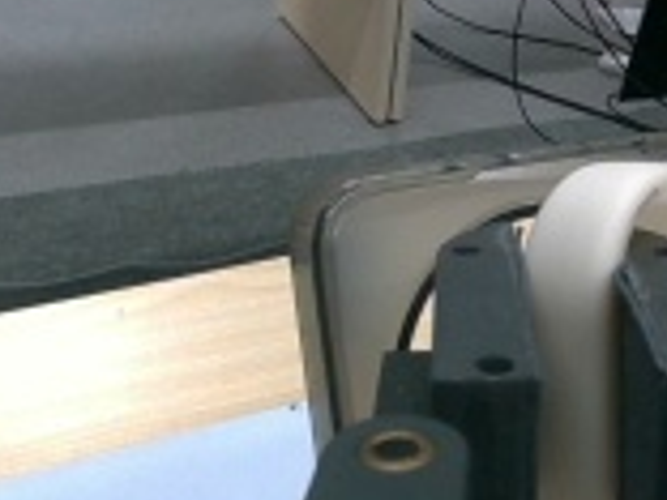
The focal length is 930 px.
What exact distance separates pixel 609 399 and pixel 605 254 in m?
0.015

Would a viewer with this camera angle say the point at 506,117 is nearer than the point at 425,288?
No

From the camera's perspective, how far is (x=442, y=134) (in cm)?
178.3

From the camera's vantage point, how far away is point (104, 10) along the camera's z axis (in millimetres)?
2149

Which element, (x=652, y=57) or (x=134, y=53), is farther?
(x=134, y=53)

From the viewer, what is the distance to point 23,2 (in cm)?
215.7

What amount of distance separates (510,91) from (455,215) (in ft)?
6.214

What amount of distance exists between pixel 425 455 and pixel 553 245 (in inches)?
1.40

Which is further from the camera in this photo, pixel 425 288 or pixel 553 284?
pixel 425 288

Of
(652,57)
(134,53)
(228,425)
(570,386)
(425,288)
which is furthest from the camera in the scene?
(134,53)

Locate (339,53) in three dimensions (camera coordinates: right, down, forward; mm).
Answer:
(19, -400, 1906)

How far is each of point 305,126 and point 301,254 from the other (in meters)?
1.694

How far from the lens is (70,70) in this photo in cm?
191.7

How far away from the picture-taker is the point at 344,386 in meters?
0.110

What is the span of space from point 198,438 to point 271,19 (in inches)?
78.53

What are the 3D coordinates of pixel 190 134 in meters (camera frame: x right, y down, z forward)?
(-0.252, -0.210, 1.747)

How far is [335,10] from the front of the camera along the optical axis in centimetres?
189.3

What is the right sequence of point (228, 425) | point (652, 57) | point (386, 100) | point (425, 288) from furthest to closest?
point (386, 100) → point (652, 57) → point (228, 425) → point (425, 288)

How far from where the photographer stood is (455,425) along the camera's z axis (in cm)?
7.8

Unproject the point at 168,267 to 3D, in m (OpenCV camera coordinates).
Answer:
(-0.237, 0.025, 1.436)

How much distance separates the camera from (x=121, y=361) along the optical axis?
0.341 meters

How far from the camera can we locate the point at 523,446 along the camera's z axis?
0.078m
